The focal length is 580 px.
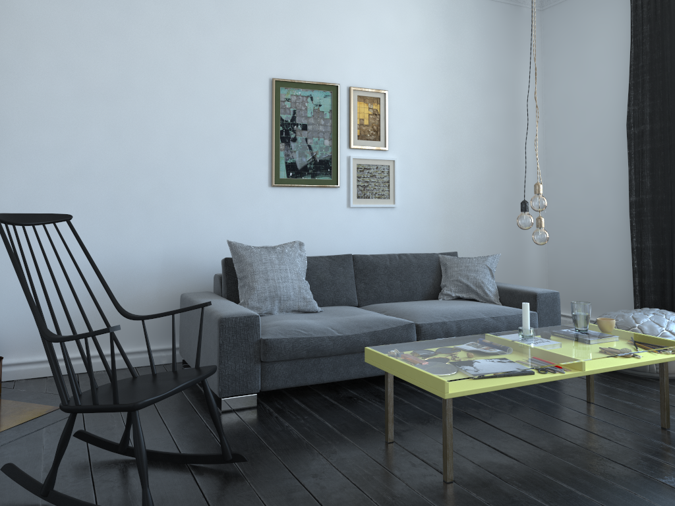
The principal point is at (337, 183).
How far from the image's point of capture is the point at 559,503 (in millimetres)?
2008

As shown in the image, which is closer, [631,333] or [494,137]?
[494,137]

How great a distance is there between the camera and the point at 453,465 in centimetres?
231

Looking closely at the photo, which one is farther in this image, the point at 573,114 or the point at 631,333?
the point at 631,333

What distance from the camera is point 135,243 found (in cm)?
387

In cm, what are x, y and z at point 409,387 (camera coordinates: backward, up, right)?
(-338, -118, 42)

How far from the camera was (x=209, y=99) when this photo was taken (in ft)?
13.6

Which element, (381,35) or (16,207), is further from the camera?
(381,35)

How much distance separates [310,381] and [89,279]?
1635 millimetres

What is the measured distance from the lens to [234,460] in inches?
89.5

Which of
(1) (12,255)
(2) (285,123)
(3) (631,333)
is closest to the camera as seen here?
(1) (12,255)

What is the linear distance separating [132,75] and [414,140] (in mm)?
2291

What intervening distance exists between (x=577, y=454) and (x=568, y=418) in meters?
0.44

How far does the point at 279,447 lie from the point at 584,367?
1326 millimetres

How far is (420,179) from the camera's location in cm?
490

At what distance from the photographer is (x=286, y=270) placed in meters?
3.63

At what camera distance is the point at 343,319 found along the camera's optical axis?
3443mm

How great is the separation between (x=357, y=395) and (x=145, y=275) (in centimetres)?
165

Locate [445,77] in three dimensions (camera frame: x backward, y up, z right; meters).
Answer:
(-5.07, 0.93, 0.94)

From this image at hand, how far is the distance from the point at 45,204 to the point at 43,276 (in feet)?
1.47

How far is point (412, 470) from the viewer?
2263mm

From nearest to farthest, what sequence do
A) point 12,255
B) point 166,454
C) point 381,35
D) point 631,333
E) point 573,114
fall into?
point 12,255, point 166,454, point 381,35, point 573,114, point 631,333

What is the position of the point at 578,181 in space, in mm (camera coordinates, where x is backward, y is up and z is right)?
(-5170, 21, 2146)
